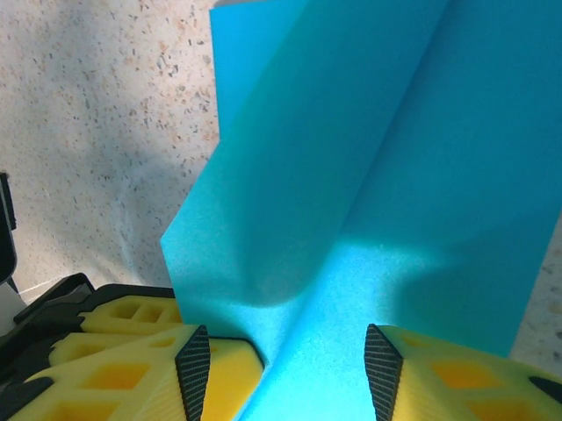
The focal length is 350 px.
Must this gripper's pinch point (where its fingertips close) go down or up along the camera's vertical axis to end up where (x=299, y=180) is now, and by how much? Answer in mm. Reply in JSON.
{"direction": "up", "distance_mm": 43}

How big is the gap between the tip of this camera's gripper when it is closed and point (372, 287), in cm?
2.8

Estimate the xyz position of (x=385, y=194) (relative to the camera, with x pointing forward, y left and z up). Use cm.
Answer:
(8.6, -2.6, 0.5)

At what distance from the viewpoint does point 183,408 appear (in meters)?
0.073

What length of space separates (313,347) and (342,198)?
5.8 cm

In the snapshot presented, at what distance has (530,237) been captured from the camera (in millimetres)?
69

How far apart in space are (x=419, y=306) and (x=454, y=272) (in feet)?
0.048

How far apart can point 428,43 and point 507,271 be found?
0.051 meters

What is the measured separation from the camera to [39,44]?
0.187 metres

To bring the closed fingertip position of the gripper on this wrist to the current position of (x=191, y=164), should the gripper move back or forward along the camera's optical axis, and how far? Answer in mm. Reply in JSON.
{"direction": "forward", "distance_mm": 41}

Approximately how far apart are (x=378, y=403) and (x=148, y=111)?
13.2 centimetres

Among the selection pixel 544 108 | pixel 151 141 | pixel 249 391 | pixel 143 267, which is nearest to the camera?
pixel 544 108

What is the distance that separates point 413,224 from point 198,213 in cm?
5.6

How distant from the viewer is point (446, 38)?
2.64 inches

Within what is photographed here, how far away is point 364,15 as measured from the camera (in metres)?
0.071

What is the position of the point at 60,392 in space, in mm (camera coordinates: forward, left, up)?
(58, 38, -31)

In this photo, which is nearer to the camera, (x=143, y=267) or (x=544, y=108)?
(x=544, y=108)

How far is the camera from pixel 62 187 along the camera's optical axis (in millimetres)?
241

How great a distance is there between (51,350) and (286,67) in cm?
11.3

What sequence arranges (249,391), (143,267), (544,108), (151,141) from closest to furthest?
(544,108), (249,391), (151,141), (143,267)

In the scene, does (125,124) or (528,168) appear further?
(125,124)

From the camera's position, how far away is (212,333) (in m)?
0.115

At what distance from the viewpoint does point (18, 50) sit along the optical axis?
210mm

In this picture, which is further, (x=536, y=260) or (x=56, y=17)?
(x=56, y=17)

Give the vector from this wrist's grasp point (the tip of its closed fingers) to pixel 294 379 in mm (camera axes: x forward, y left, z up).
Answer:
(37, -3, -28)

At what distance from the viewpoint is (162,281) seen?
0.612 feet

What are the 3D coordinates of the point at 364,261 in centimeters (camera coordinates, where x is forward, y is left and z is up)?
(9.6, -2.3, -1.3)
